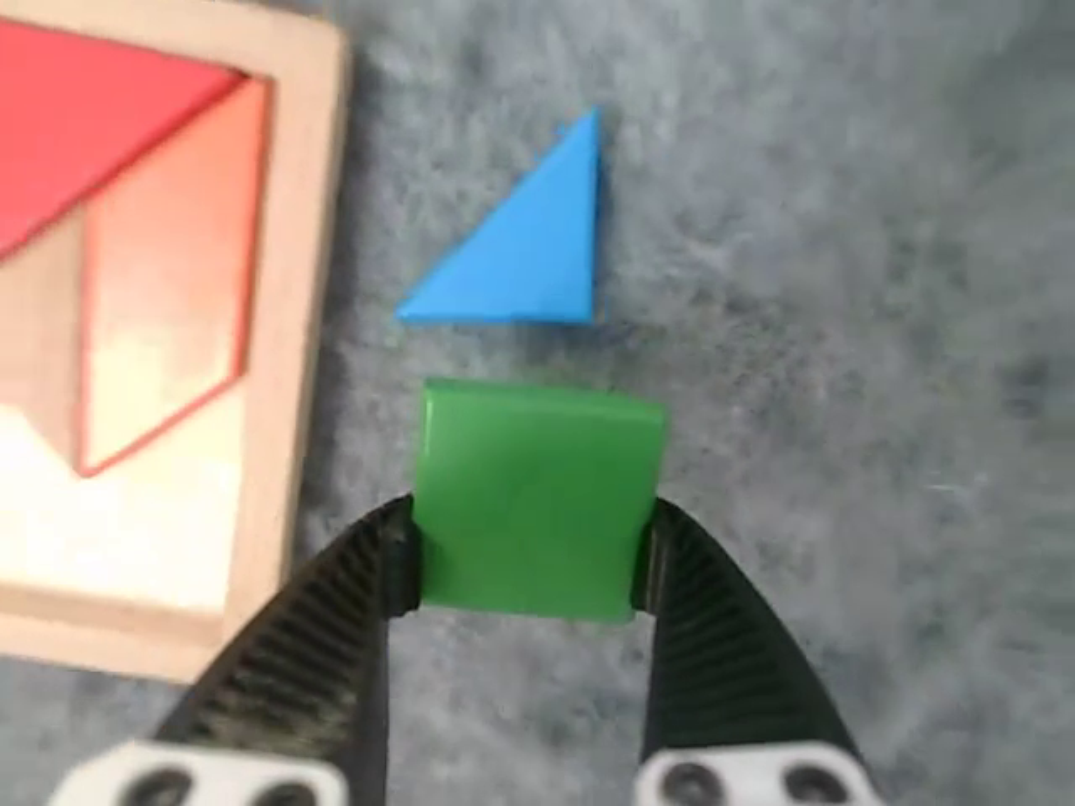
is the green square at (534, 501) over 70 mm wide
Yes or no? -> no
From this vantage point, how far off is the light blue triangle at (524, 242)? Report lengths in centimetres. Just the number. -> 13
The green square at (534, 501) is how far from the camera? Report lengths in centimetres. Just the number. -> 11
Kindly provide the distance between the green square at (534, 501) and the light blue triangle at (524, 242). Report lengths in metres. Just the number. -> 0.04
